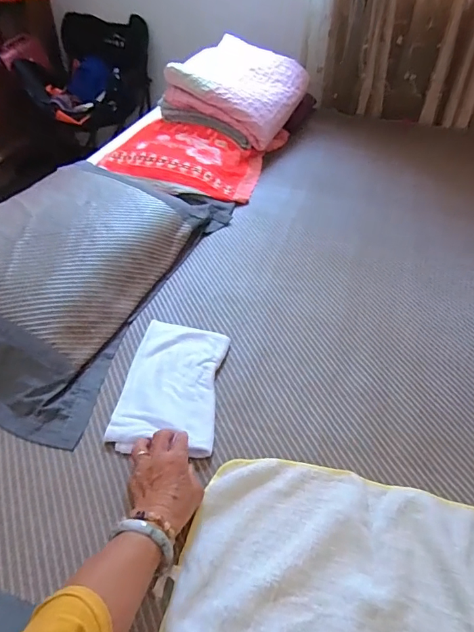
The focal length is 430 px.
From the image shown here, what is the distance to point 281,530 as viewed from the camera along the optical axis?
1.793 ft

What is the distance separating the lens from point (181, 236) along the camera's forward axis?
956 mm

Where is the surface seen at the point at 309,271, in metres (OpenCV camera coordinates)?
(0.164, -0.100, 0.973)

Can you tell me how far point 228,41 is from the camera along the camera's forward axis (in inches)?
61.07

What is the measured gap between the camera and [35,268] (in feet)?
2.447

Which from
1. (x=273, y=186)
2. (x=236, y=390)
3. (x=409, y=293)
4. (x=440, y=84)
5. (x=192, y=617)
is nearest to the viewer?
(x=192, y=617)

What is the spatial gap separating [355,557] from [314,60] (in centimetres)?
169.7

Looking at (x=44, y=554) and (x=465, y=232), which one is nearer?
(x=44, y=554)

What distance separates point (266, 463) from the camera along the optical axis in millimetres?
615

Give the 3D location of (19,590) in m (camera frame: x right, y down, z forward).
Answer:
(-0.245, 0.310, 0.486)

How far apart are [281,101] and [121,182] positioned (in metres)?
0.699

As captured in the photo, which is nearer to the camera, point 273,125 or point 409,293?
point 409,293

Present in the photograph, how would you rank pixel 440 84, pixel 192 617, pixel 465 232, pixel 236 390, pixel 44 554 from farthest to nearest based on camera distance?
1. pixel 440 84
2. pixel 465 232
3. pixel 236 390
4. pixel 44 554
5. pixel 192 617

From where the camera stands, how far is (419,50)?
1.496m

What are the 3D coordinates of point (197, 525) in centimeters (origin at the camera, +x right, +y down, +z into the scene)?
(-5.0, 26.5, 54.4)

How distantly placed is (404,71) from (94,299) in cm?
143.9

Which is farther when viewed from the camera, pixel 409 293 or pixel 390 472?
pixel 409 293

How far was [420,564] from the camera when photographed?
20.33 inches

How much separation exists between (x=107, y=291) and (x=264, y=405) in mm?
352

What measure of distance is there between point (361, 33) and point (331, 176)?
2.198ft

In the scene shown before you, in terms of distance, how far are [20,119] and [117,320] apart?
60.90 inches

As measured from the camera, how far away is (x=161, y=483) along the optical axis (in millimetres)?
527

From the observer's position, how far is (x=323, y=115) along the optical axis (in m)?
1.721
